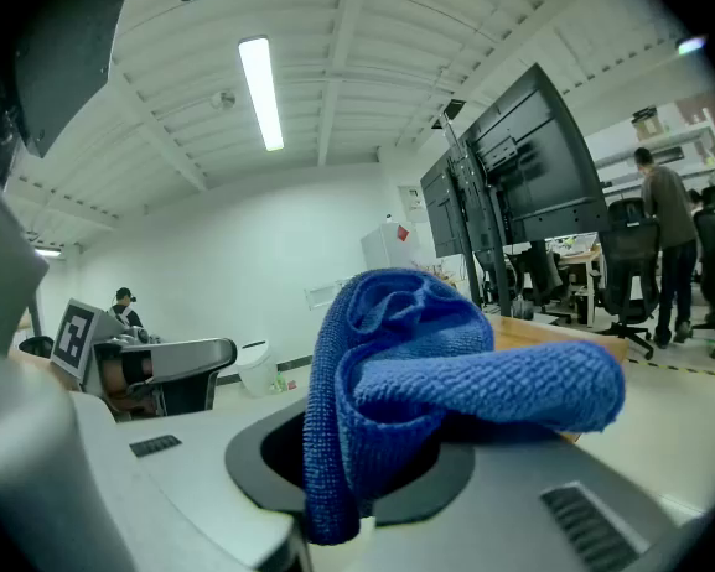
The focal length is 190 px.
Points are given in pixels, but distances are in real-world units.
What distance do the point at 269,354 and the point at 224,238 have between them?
1.65 metres

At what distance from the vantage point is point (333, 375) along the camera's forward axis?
0.07 metres

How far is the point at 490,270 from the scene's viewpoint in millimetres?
2560

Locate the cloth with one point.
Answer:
(419,369)

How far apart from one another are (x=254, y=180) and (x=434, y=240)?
2489 millimetres

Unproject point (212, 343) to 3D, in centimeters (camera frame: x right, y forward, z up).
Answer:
(-13.4, 14.4, -5.2)

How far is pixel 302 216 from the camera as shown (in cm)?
241.7

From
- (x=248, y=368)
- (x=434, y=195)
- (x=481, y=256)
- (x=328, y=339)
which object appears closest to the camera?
(x=328, y=339)

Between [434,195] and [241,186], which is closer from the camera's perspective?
[434,195]

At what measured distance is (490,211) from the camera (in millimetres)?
716

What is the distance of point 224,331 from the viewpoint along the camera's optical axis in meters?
2.20

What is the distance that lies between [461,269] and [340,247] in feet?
6.21

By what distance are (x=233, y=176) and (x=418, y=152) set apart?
2.83 m

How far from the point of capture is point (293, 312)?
2.41 metres

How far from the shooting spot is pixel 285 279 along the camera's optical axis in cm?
237.8

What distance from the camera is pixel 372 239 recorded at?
7.401 feet

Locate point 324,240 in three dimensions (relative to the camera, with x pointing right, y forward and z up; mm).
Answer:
(-450, 2475, 611)

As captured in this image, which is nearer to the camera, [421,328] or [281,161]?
[421,328]
